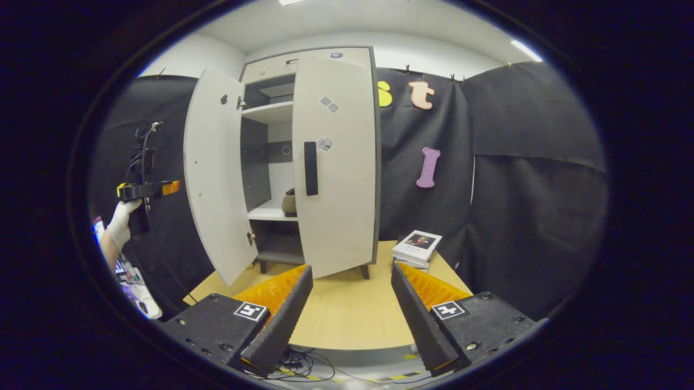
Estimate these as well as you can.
Going by depth from the camera, is the point at 242,118 the nearer one relative to the point at 282,308? No
Depth reading at the point at 386,296? Use inches. Leave out the unit. 23
What's the z-distance of the point at 239,114 from the camera? Use inches. Leave out the unit. 18
Which of these two is further from the camera: the point at 345,135, the point at 453,189? point at 453,189
Find the depth of the point at 327,323. Use inches. Leave out the unit. 18
Length of the straight line joining the point at 453,189 and the point at 386,296? Use inches. Leave out the unit. 35
